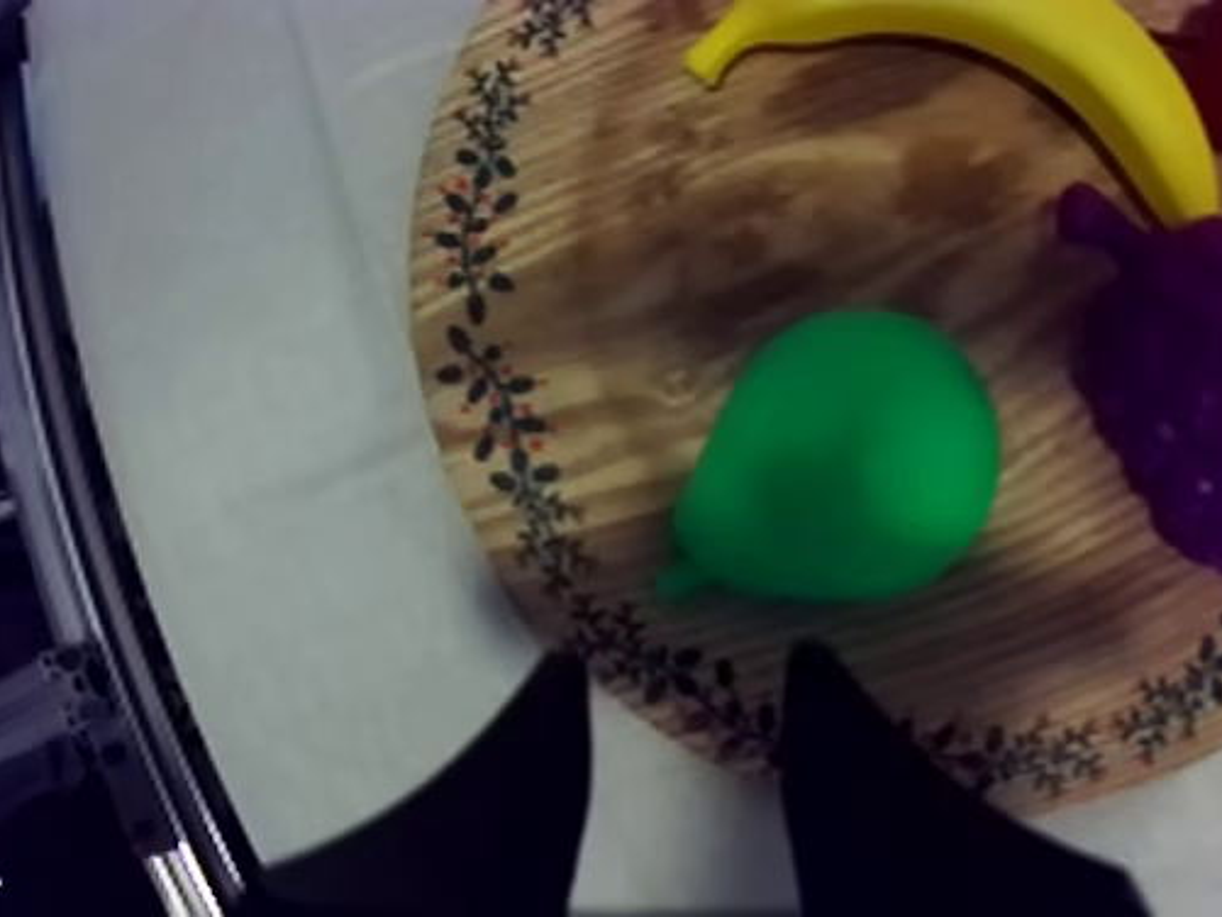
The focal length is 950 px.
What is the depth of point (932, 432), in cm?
18.7
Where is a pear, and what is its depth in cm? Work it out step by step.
Location: (835, 503)
Edge pixels: (703, 451), (998, 461)
Apparent size = √((998 - 703)² + (461 - 451)²) = 295 px
Physical size ≈ 6.4 cm
Depth = focal length × physical size / apparent size = 950 × 6.4 / 295 = 20.6 cm
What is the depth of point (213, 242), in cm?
27.0
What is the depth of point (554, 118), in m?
0.25
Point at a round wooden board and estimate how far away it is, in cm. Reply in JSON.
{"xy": [657, 215], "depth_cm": 25.0}
